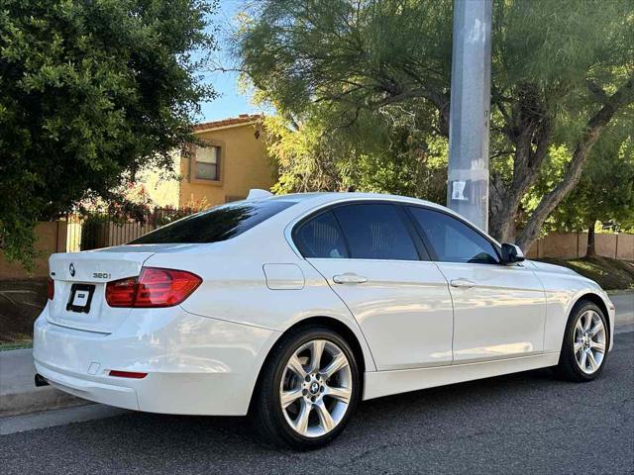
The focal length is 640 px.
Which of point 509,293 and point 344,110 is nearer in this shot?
point 509,293

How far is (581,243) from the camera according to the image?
2531 cm

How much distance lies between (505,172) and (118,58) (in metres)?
11.2

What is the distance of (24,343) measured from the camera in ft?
24.7

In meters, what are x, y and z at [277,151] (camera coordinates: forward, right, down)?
(21.61, -1.33, -2.91)

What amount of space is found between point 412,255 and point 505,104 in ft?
26.1

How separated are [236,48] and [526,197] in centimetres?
1088

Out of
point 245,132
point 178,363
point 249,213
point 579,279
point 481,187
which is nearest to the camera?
point 178,363

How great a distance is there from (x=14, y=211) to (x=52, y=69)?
2700mm

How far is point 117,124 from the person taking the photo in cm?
719

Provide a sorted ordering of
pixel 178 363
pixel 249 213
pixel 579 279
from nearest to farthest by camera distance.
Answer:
pixel 178 363 < pixel 249 213 < pixel 579 279

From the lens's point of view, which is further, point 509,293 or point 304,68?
point 304,68

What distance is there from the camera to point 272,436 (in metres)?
3.93

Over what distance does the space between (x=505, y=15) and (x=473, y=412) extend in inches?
258

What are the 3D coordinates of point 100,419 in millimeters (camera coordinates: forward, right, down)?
(4805, -1633, 1372)

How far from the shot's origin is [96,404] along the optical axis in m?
5.18

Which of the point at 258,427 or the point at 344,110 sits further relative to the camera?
the point at 344,110

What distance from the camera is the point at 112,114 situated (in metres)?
6.94

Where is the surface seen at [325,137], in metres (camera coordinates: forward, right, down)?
(13.84, 0.18, -2.19)

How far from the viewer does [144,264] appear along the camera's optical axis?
147 inches

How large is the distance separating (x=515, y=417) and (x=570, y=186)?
327 inches

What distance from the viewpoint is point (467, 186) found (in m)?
8.28

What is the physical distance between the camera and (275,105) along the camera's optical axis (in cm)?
1273
